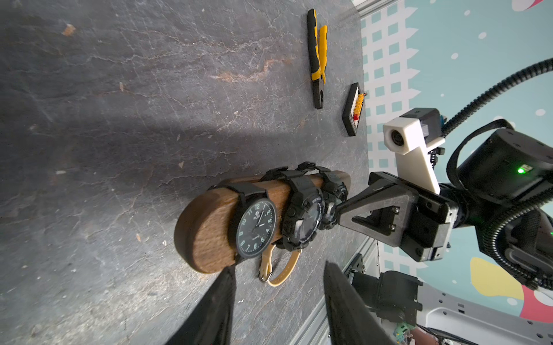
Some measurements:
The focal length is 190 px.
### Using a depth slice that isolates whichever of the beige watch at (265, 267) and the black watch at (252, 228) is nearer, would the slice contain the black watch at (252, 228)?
yes

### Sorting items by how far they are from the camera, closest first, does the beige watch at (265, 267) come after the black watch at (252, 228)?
yes

